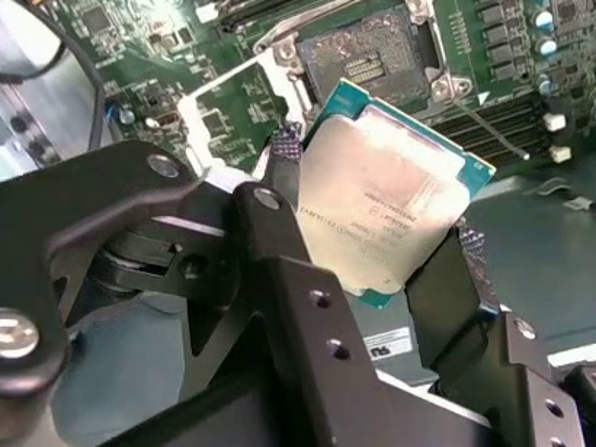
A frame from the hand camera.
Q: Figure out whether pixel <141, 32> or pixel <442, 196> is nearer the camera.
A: It's pixel <442, 196>.
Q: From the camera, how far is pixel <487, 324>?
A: It's about 0.122 m away.
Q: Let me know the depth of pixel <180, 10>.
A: It's about 0.300 m away.
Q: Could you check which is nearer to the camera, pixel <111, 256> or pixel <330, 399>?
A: Pixel <330, 399>, I think.
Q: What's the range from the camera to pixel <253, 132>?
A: Somewhere near 0.333 m.
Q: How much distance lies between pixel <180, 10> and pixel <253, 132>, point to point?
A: Roughly 0.074 m in a straight line.
